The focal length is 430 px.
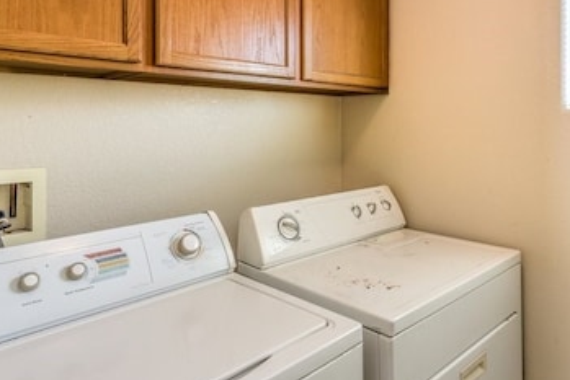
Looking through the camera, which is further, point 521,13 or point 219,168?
point 219,168

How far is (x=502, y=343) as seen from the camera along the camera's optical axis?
1.37 m

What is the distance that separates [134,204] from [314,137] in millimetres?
840

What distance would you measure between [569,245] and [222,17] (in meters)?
1.34

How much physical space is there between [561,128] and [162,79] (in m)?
1.33

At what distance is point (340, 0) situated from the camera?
1.61 m

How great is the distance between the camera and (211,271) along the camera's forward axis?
1363 mm

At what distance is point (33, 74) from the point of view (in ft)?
4.41

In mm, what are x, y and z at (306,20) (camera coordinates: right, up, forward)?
(82, 609, 1496)

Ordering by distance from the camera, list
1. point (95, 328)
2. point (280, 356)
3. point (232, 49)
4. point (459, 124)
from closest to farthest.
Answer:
point (280, 356), point (95, 328), point (232, 49), point (459, 124)

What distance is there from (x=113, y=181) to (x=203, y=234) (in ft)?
1.18

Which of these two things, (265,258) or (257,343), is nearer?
(257,343)

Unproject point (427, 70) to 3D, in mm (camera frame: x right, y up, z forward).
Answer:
(595, 498, 1689)

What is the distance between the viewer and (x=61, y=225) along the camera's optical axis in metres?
1.42

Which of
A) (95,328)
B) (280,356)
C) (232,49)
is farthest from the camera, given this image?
(232,49)

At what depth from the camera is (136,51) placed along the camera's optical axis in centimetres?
117

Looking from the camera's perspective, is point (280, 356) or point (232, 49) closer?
point (280, 356)

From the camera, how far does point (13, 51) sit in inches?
40.6

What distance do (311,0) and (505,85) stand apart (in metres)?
0.77

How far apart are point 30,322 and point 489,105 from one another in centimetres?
151

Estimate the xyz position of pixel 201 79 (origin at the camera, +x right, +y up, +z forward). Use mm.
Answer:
(-253, 357, 1396)

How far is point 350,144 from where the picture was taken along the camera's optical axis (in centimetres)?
208

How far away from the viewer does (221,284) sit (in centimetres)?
133
